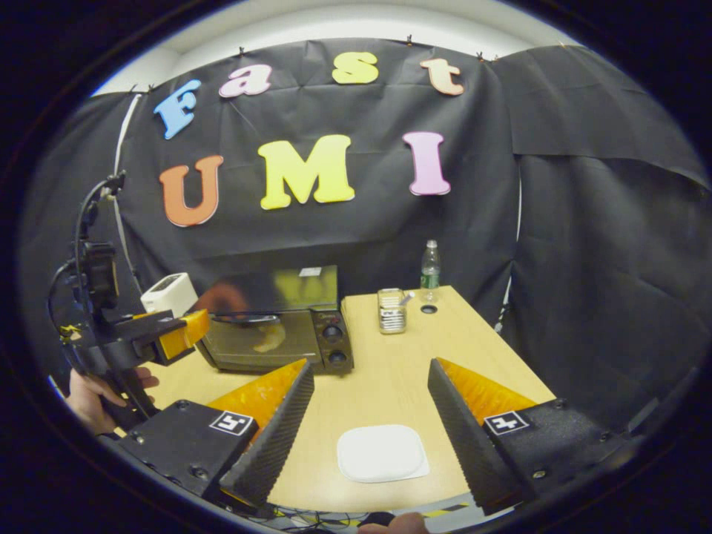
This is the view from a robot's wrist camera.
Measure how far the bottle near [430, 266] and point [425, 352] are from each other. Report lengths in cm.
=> 31.6
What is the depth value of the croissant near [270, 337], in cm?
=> 44.2
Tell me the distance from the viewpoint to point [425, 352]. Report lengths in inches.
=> 20.9
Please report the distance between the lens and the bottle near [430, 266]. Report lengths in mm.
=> 722
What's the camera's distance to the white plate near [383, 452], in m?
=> 0.276
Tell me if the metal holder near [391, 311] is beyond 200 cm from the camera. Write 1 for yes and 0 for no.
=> 0
